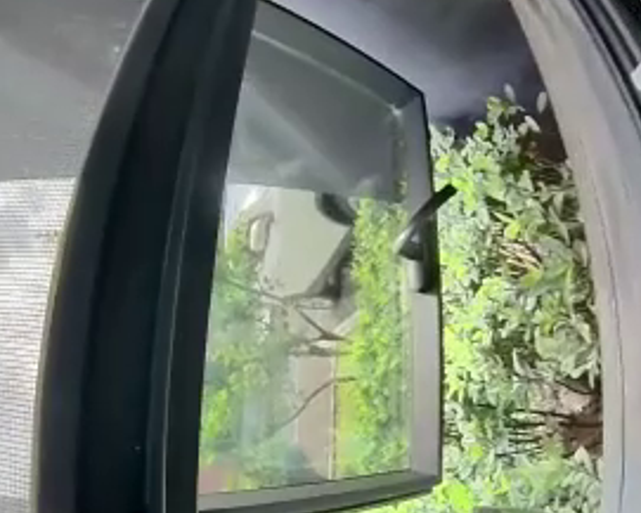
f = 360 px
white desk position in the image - no white desk in this image
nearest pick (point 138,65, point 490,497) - point 138,65
